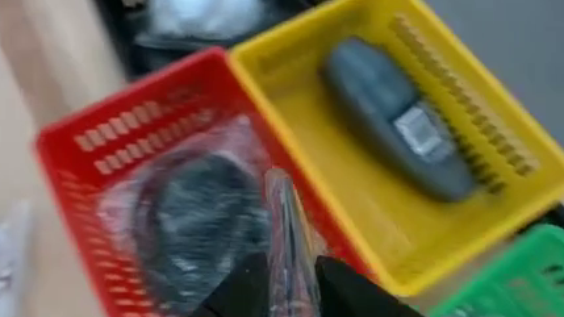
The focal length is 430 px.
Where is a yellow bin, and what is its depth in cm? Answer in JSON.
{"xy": [416, 234], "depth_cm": 24.9}
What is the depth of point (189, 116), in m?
0.258
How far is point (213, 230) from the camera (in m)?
0.225
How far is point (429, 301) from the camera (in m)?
0.238
